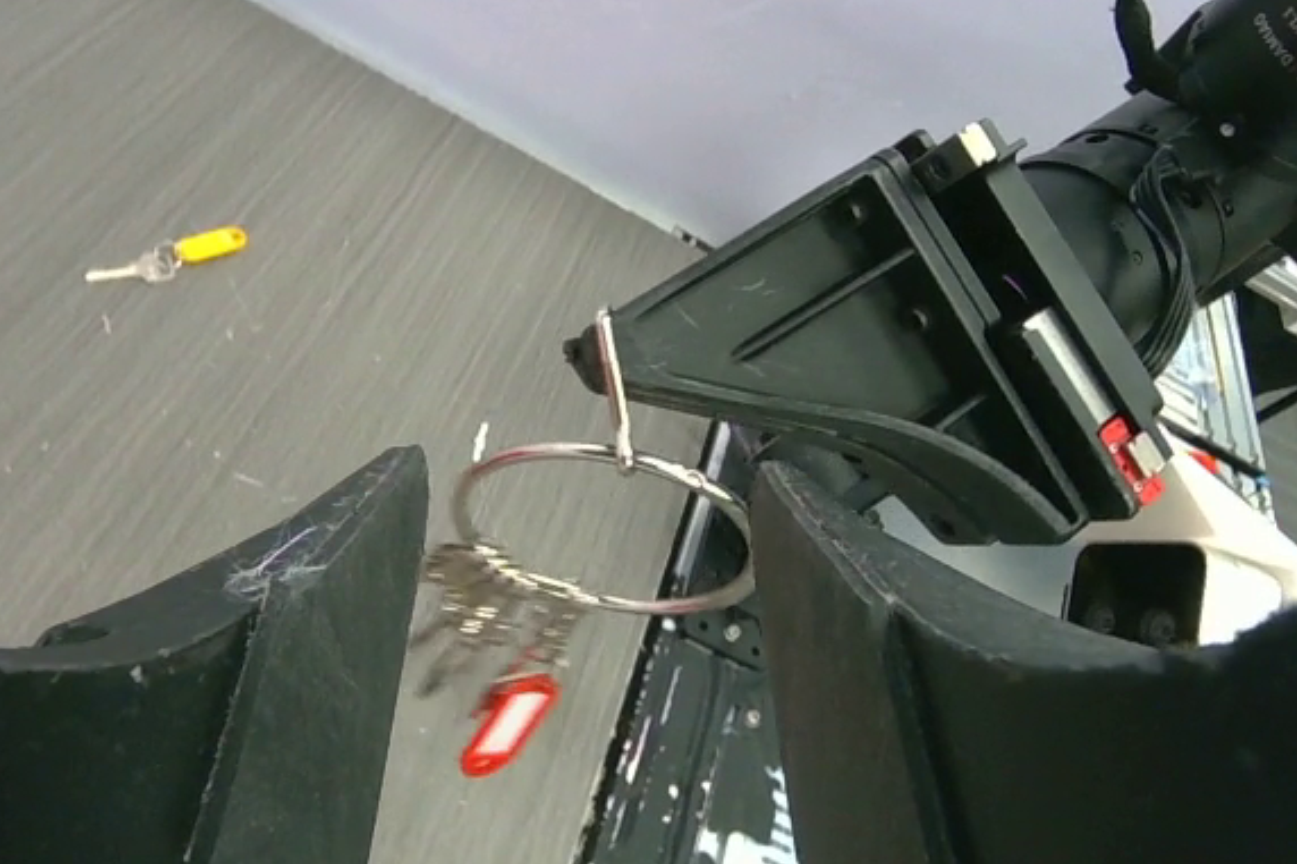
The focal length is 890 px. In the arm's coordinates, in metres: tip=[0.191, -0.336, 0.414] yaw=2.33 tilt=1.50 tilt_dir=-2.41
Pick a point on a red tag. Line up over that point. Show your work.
Red tag: at (515, 706)
Going straight down, the gripper lands at: (327, 818)
Error right in the image: about 0.037 m
Error up in the image: about 0.006 m
Image right, in the arm's axes = (cos(yaw), sin(yaw)) = (cos(2.33), sin(2.33)) = (-0.688, 0.725)
Image up, in the arm's axes = (-sin(yaw), cos(yaw)) = (-0.725, -0.688)
Move = error right * image right + error up * image up = 0.037 * (-0.688, 0.725) + 0.006 * (-0.725, -0.688) = (-0.030, 0.023) m
New position = tip + move = (0.191, -0.336) + (-0.030, 0.023) = (0.161, -0.313) m
Length of the move = sqrt((-0.030)^2 + 0.023^2) = 0.038 m
Lined up before the move (within 0.02 m)? 0.038 >= 0.02, so no
